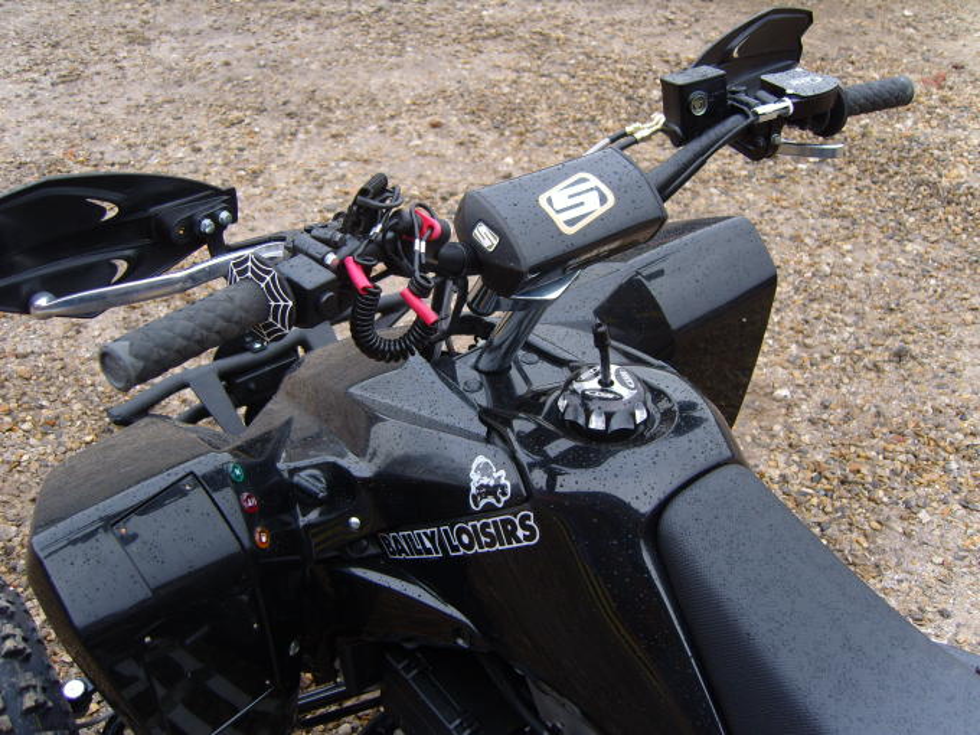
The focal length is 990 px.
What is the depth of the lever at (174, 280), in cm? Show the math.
Edge pixels: (29, 313), (283, 255)
Actual size ≈ 17.1 cm
Apparent size = √((283 − 29)² + (313 − 255)²) = 261 px
Depth = focal length × actual size / apparent size = 990 × 17.1 / 261 = 64.9 cm
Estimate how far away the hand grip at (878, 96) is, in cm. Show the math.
Edge pixels: (843, 102), (914, 87)
Actual size ≈ 7.0 cm
Apparent size = √((914 − 843)² + (102 − 87)²) = 73 px
Depth = focal length × actual size / apparent size = 990 × 7.0 / 73 = 94.9 cm
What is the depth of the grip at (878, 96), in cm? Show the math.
Edge pixels: (843, 102), (914, 88)
Actual size ≈ 7.0 cm
Apparent size = √((914 − 843)² + (102 − 88)²) = 72 px
Depth = focal length × actual size / apparent size = 990 × 7.0 / 72 = 96.2 cm
